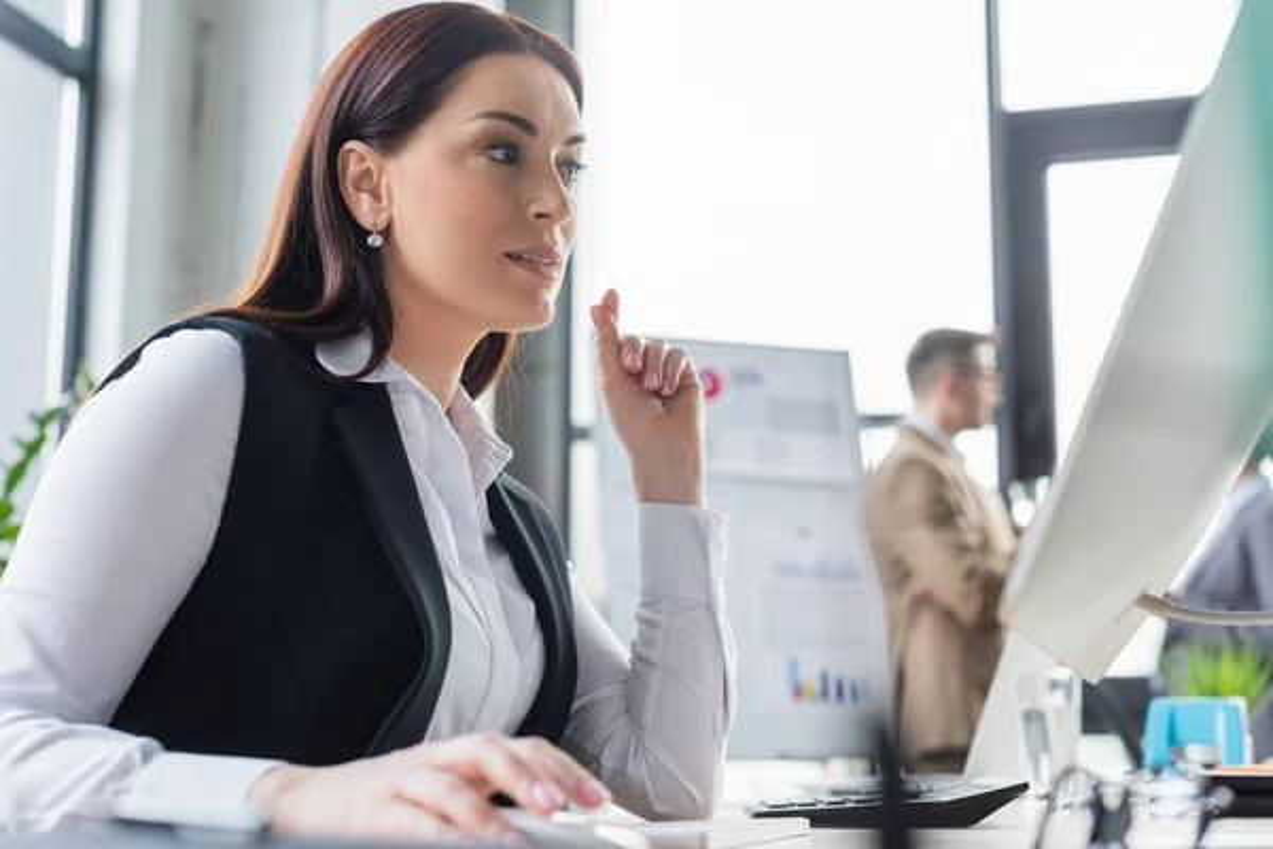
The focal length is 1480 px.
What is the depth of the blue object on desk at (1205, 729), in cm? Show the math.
Edges: (1142, 745), (1251, 737)
Physical span ≈ 13.7 cm
Span in pixels = √((1251 - 1142)² + (745 - 737)²) = 109 px
Distance from the camera = focal length · physical span / span in pixels = 1480 · 13.7 / 109 = 186.0 cm
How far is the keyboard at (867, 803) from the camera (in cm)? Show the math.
Edges: (758, 803), (1010, 801)
Physical span ≈ 20.8 cm
Span in pixels = √((1010 - 758)² + (803 - 801)²) = 252 px
Distance from the camera = focal length · physical span / span in pixels = 1480 · 20.8 / 252 = 122.2 cm
